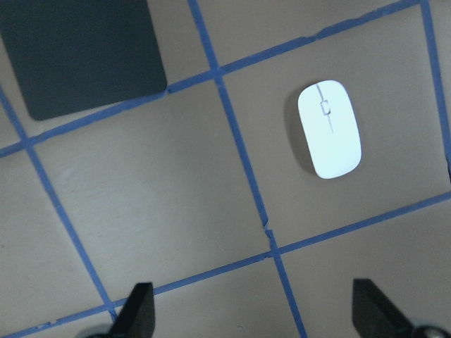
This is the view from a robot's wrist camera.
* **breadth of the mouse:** 5.9 cm
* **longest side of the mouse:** 11.3 cm
